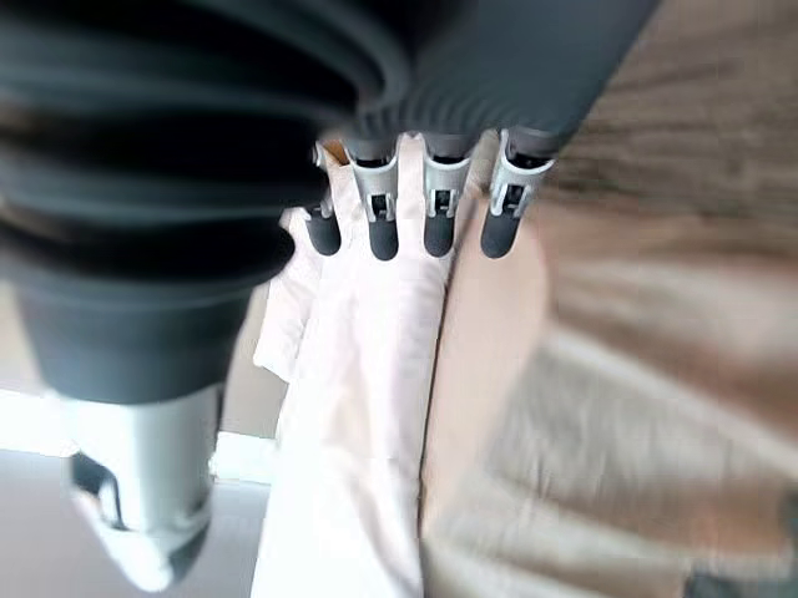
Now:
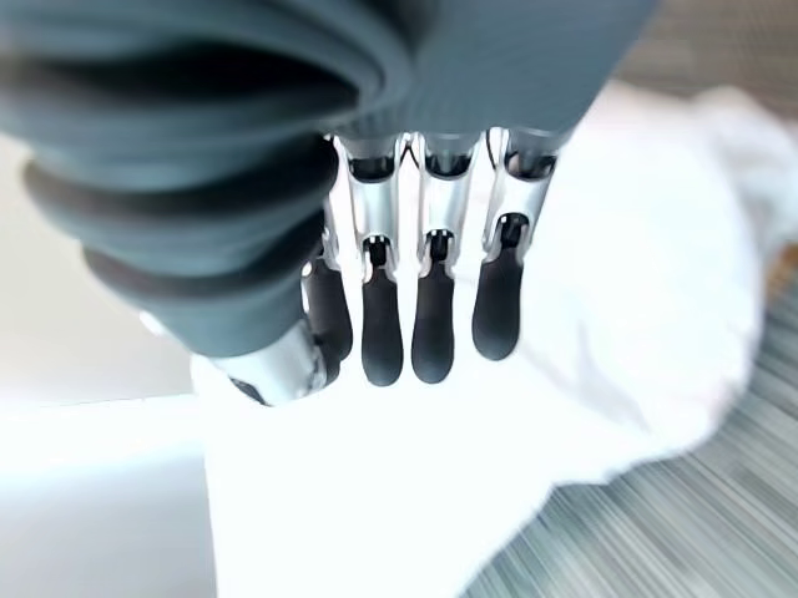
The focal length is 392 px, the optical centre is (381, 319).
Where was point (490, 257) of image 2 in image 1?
moved
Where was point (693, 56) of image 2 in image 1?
out of view
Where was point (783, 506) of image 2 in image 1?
out of view
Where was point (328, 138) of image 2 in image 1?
on the gripper
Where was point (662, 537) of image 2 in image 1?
out of view
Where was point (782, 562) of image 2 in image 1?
out of view
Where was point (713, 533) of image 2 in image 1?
out of view
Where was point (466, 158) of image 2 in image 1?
on the gripper
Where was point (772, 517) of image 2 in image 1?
out of view
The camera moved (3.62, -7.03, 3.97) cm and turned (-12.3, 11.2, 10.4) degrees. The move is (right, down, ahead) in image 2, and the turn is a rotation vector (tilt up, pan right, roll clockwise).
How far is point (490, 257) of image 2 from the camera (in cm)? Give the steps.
In image 1: it moved, so can't triangulate
Depth ≈ 12.4 cm
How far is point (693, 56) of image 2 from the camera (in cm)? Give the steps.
In image 1: out of view, so can't triangulate
Depth ≈ 61.8 cm
